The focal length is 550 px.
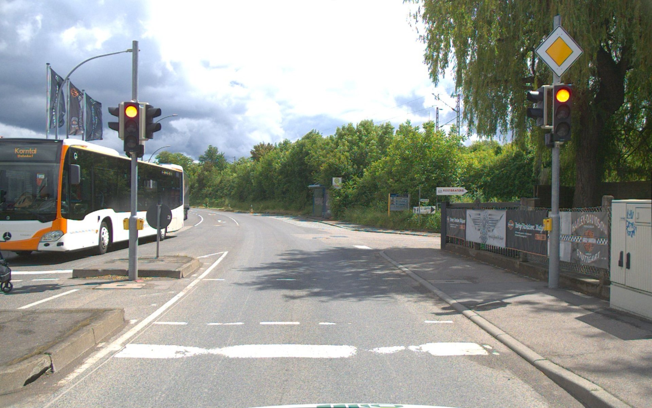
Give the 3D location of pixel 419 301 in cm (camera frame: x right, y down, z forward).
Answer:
(136, 147, 845)

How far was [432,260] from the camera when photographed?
13.5m

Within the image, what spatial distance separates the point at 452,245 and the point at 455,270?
4.87 metres

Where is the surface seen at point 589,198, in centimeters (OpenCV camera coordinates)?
(950, -9, 2017)

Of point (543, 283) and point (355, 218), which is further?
point (355, 218)

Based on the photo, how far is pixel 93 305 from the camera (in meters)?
7.93

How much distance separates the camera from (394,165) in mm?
36718

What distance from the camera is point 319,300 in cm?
857

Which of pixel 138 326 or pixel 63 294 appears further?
pixel 63 294

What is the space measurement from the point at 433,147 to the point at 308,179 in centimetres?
2753

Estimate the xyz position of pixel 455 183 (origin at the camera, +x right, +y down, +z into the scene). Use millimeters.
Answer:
(8181, -1076, 36138)

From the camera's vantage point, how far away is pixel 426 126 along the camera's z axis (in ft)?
120

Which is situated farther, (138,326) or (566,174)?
(566,174)

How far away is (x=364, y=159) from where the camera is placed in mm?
47319

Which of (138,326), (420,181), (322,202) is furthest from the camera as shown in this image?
(322,202)

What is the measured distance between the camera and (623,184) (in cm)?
2024

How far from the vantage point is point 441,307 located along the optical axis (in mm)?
7991

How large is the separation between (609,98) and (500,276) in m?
11.6

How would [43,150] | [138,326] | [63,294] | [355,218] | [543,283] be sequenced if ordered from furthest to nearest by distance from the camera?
[355,218], [43,150], [543,283], [63,294], [138,326]

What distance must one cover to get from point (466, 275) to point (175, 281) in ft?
18.4

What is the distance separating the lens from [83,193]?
1438 centimetres

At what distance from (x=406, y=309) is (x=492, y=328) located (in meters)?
1.48

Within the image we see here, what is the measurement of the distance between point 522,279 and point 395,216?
2499 cm
